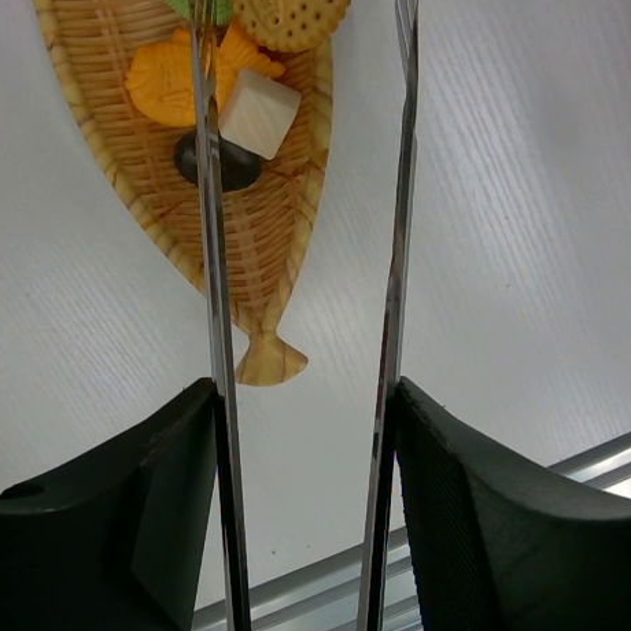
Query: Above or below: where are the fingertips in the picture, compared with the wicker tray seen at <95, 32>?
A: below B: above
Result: A
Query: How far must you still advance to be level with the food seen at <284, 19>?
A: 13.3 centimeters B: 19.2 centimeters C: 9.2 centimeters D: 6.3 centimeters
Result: A
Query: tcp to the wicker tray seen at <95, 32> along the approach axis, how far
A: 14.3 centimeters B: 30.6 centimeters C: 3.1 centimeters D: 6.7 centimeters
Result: A
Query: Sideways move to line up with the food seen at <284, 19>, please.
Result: 0.8 centimeters to the left
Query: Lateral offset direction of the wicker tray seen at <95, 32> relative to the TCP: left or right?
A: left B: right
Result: A
